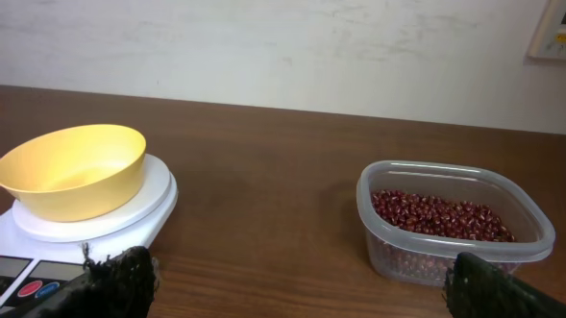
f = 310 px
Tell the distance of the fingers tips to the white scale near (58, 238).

283 millimetres

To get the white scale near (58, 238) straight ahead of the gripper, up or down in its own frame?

Down

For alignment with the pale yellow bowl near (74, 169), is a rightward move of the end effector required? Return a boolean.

False

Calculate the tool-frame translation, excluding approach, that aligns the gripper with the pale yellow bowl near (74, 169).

Left 252 millimetres, then down 86 millimetres

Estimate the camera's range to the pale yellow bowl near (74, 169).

336 millimetres

